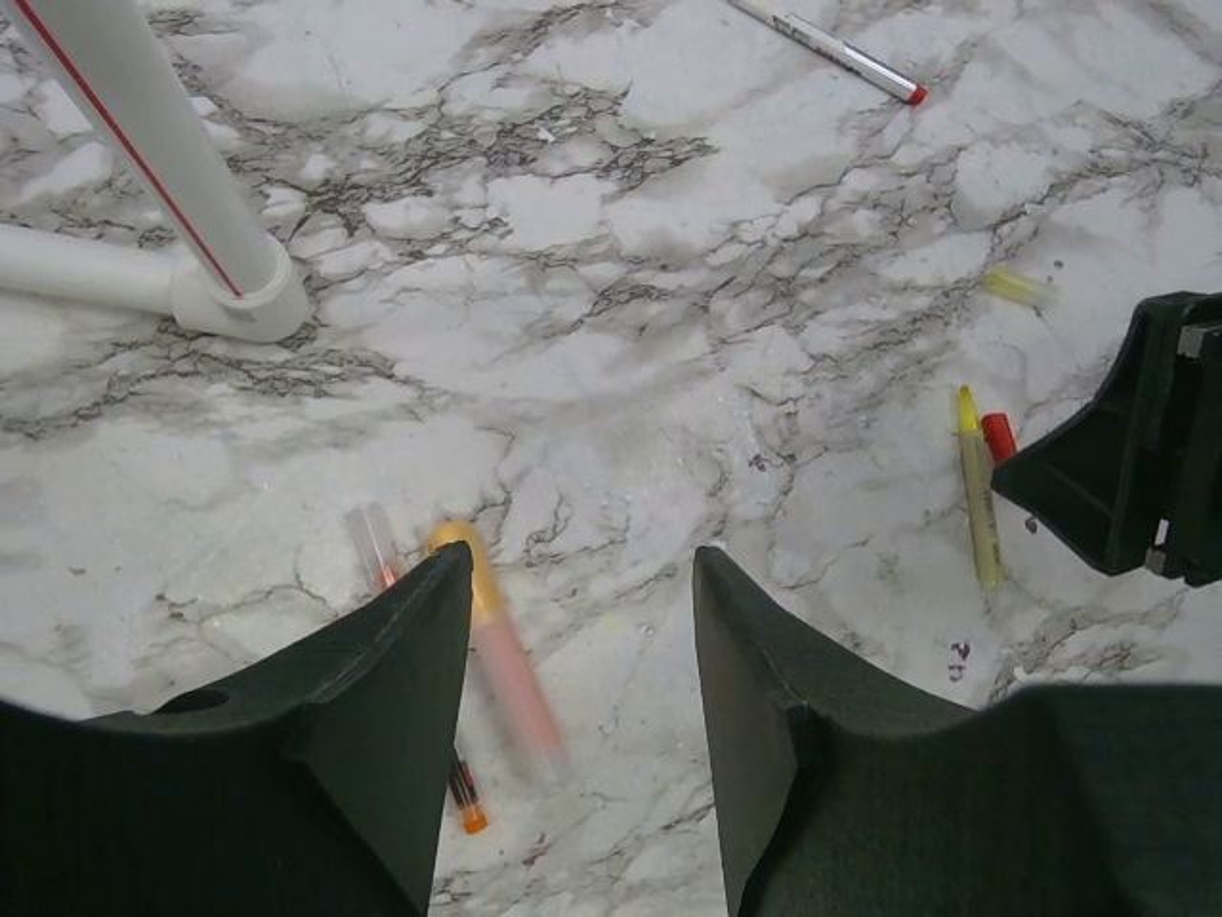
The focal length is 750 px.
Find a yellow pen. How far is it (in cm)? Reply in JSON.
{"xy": [986, 545], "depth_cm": 37.1}
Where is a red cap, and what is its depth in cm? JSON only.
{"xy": [995, 425], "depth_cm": 38.4}
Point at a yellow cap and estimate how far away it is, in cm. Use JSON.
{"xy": [485, 593], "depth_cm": 31.6}
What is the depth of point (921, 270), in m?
0.406
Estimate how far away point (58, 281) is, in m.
0.300
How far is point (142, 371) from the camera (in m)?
0.317
